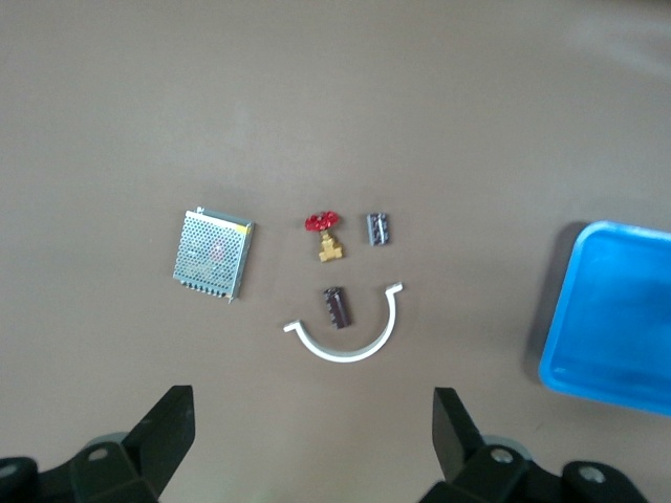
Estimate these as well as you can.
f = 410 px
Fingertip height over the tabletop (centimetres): 48.9
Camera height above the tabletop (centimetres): 64.2
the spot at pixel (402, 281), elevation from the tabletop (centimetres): 0.0
